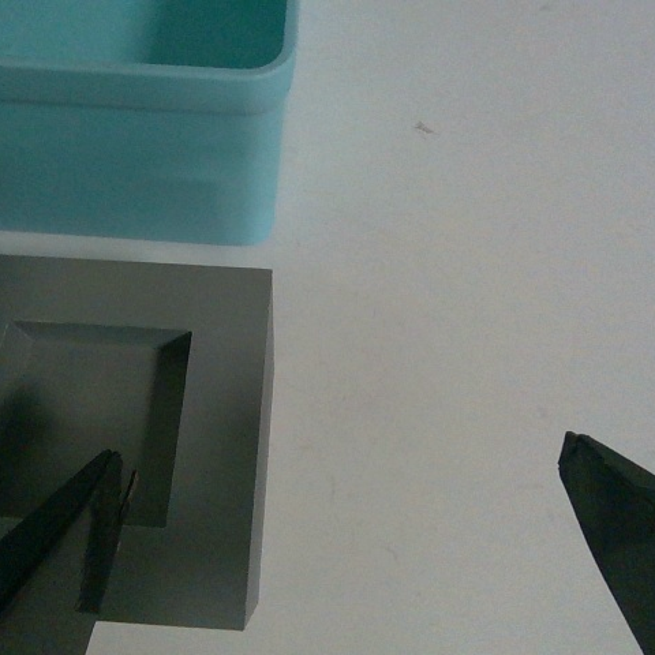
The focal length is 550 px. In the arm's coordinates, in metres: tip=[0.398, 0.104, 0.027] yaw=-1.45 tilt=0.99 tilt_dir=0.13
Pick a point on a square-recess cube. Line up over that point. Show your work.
Square-recess cube: pixel (62, 360)
Going straight down, the gripper lands at: (297, 533)
Gap right in the picture ≈ -0.068 m
Gap up in the picture ≈ 0.036 m
Picture right, in the arm's axes = (cos(yaw), sin(yaw)) = (cos(-1.45), sin(-1.45)) = (0.121, -0.993)
Picture up, in the arm's axes = (-sin(yaw), cos(yaw)) = (0.993, 0.121)
Move = gap right * picture right + gap up * picture up = -0.068 * (0.121, -0.993) + 0.036 * (0.993, 0.121) = (0.028, 0.072) m
Goal = tip + move = (0.398, 0.104) + (0.028, 0.072) = (0.426, 0.176) m
Distance to move = sqrt(0.028^2 + 0.072^2) = 0.077 m
Lined up before moving (within 0.02 m)? 0.077 >= 0.02, so no
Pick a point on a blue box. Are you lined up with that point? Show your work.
Blue box: pixel (67, 116)
Going straight down, the gripper lands at: (297, 533)
Gap right in the picture ≈ -0.075 m
Gap up in the picture ≈ 0.113 m
Picture right, in the arm's axes = (cos(yaw), sin(yaw)) = (cos(-1.45), sin(-1.45)) = (0.121, -0.993)
Picture up, in the arm's axes = (-sin(yaw), cos(yaw)) = (0.993, 0.121)
Move = gap right * picture right + gap up * picture up = -0.075 * (0.121, -0.993) + 0.113 * (0.993, 0.121) = (0.103, 0.088) m
Goal = tip + move = (0.398, 0.104) + (0.103, 0.088) = (0.501, 0.192) m
Distance to move = sqrt(0.103^2 + 0.088^2) = 0.135 m
Lined up (within 0.02 m)? 0.135 >= 0.02, so no
